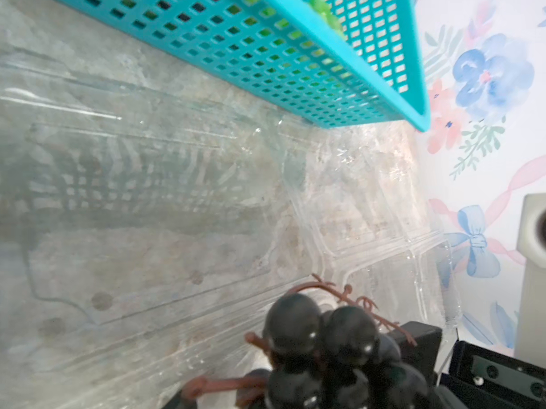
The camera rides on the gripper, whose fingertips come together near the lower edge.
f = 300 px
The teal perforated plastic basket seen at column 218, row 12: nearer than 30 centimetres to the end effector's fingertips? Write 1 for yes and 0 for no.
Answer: 1
